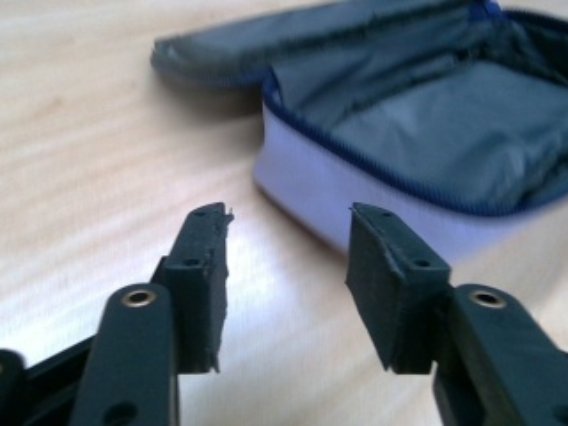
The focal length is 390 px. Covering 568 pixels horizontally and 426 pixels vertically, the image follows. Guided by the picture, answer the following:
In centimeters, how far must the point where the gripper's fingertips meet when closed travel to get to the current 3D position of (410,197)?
4.4

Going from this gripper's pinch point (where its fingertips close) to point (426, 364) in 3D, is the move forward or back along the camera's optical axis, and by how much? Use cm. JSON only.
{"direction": "back", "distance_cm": 3.4}

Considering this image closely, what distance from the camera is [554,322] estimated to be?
0.163 meters

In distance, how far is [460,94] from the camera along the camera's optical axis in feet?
0.801

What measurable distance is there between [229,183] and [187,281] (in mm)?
114

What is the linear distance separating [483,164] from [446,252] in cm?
8.3

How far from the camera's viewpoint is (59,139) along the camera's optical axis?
0.185 m

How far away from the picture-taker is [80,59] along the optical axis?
231mm

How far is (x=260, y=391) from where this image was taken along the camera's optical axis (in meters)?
0.127

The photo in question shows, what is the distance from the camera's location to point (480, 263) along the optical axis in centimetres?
17.6

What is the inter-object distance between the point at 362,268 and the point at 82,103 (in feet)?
0.613

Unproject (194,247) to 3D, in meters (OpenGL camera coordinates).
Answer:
(-0.019, -0.007, -0.079)

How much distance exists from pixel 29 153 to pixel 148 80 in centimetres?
8.3

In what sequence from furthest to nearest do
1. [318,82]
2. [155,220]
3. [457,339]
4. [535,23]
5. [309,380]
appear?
[535,23] → [318,82] → [155,220] → [309,380] → [457,339]

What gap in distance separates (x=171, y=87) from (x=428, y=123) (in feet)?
0.490

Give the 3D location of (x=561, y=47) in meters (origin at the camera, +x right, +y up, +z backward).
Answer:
(0.170, 0.102, -0.252)

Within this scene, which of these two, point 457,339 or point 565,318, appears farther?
point 565,318

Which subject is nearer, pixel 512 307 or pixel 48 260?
pixel 512 307

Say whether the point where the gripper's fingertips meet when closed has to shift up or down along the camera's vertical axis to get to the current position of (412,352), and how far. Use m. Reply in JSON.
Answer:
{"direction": "down", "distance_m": 0.020}

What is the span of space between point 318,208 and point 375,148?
0.071 metres

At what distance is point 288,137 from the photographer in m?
0.149

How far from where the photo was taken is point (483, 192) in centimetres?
18.1

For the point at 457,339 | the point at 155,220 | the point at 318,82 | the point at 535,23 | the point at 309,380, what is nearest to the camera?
the point at 457,339

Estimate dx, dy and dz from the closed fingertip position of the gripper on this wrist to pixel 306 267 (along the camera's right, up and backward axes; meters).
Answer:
(0.009, -0.015, -0.047)

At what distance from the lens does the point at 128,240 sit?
6.08 inches

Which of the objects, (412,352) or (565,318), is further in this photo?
(565,318)

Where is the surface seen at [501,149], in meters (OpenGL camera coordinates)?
(0.110, 0.032, -0.206)
